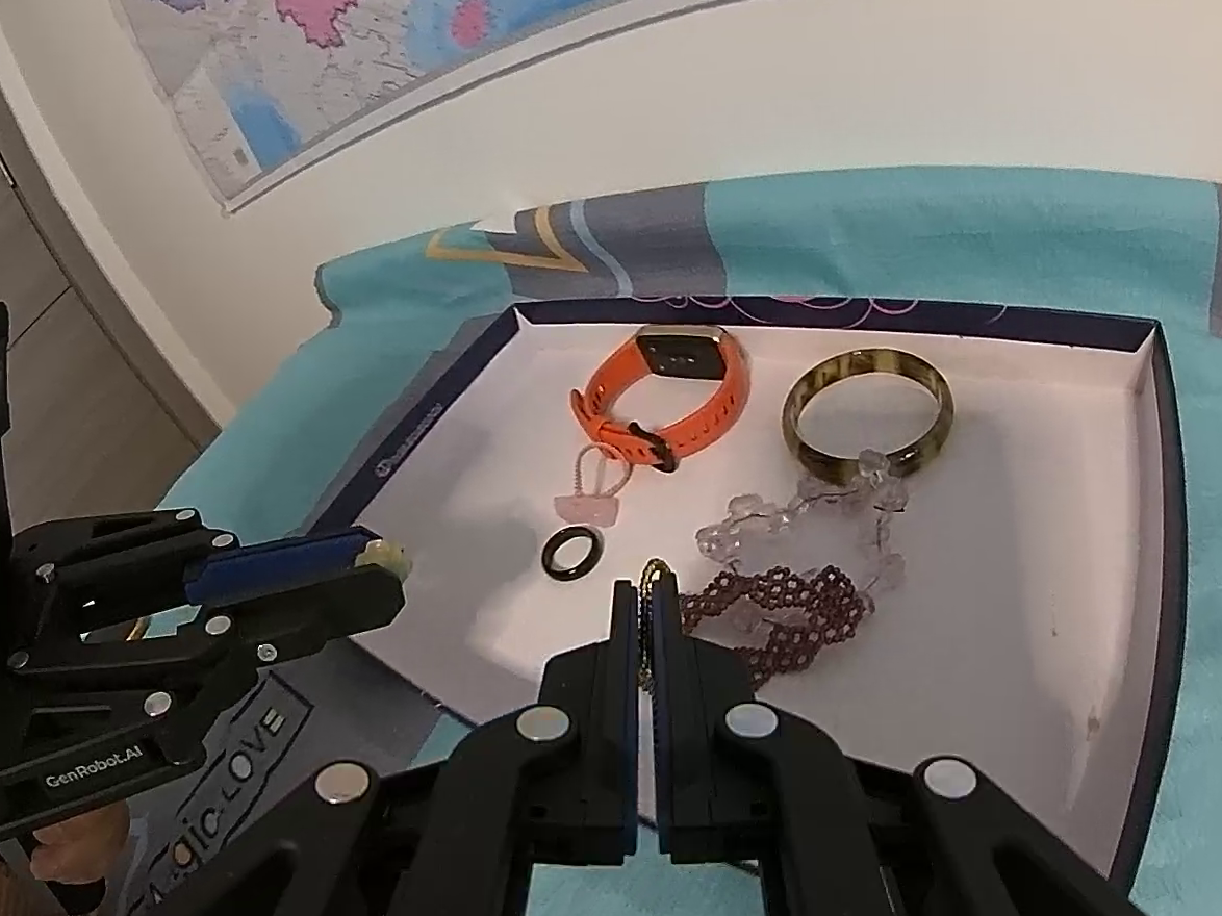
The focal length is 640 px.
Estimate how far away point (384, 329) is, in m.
0.48
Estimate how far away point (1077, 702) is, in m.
0.12
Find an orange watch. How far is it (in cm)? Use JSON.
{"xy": [677, 353], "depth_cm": 26.4}
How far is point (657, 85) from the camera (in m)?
0.29
